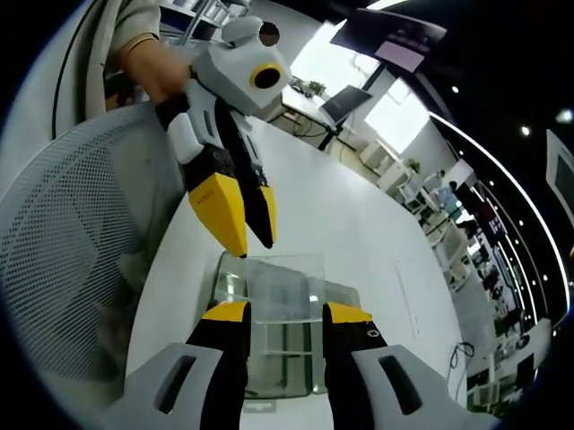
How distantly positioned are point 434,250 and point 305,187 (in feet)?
6.653

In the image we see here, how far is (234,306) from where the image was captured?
3.72 inches

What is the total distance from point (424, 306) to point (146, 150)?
2.528 feet

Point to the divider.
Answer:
[285,282]

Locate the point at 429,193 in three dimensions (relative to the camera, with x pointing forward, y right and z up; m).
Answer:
(3.330, 3.131, 0.556)

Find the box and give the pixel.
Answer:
(230,285)

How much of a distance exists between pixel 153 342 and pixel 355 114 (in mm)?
5162

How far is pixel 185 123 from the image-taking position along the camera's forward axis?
87 mm

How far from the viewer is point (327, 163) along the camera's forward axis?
71.3cm

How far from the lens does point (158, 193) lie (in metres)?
0.223

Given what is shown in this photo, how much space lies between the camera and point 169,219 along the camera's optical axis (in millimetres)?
255

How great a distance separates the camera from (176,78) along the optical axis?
0.103 metres

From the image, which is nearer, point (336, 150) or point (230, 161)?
point (230, 161)

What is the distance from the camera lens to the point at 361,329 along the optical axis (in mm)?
72

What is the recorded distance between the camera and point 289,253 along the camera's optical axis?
12.45 inches

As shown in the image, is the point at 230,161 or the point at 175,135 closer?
the point at 175,135

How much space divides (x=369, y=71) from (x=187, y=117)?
5081mm

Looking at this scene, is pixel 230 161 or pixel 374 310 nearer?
pixel 230 161

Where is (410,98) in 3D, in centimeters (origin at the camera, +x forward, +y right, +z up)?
(350.3, 327.3, 323.6)
